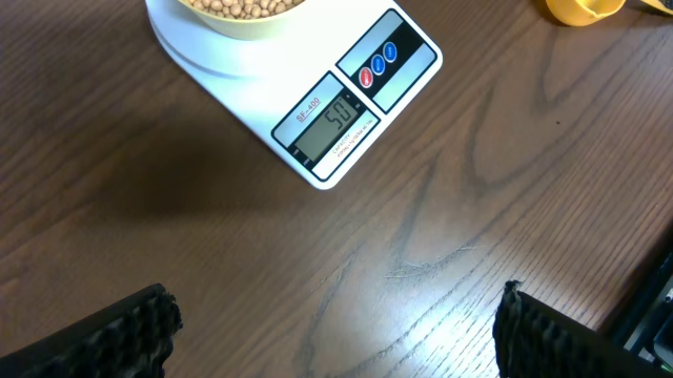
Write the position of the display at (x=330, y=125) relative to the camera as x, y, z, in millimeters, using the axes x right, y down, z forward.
(-7, -49, 261)
